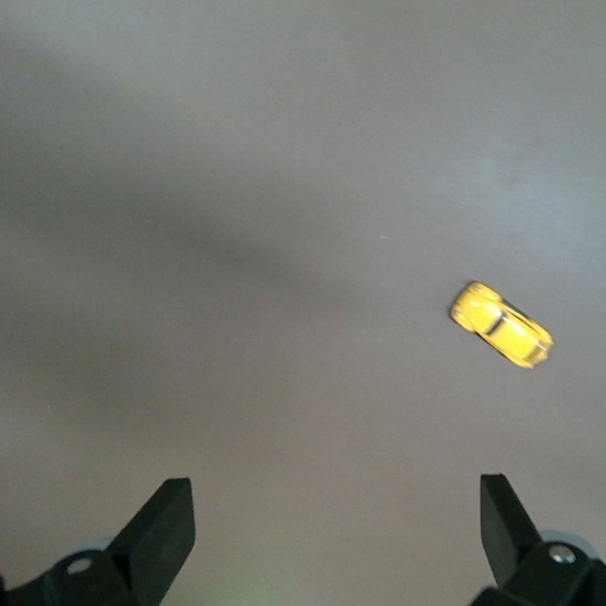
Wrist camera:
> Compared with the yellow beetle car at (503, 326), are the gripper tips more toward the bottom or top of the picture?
bottom
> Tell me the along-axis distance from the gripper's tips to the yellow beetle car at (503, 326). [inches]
12.4 inches
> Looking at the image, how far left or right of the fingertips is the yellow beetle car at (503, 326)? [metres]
0.143 metres right
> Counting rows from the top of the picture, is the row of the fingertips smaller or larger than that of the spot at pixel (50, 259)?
larger
